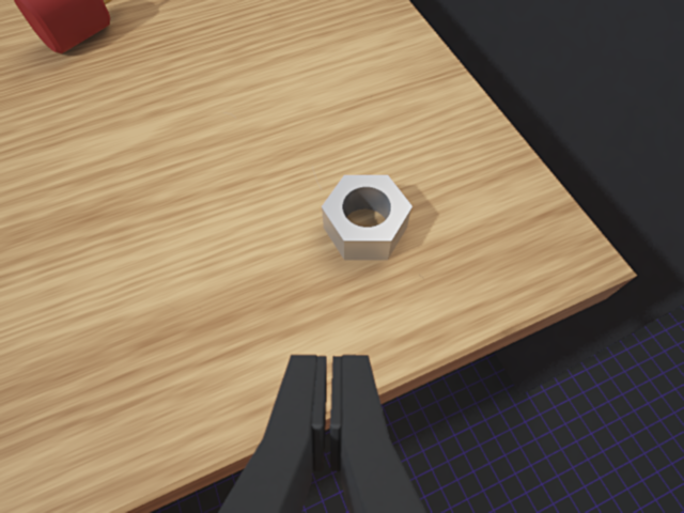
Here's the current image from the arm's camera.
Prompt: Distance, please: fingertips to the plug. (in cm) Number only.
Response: 25.4

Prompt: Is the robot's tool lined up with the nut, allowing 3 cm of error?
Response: Yes.

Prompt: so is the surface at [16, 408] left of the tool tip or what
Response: Yes.

